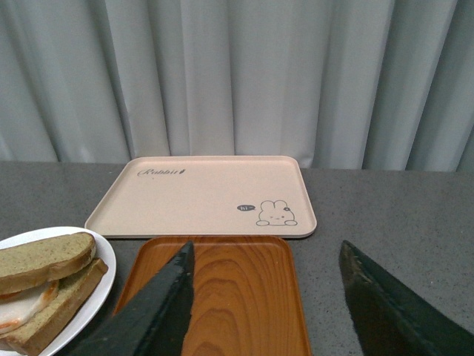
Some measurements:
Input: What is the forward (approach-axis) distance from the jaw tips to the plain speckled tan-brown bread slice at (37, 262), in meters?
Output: The plain speckled tan-brown bread slice at (37, 262): 0.156 m.
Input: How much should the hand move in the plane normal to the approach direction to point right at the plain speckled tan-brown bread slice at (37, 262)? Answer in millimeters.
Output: The in-plane displacement from the gripper axis to the plain speckled tan-brown bread slice at (37, 262) amounts to 228 mm left and 168 mm down.
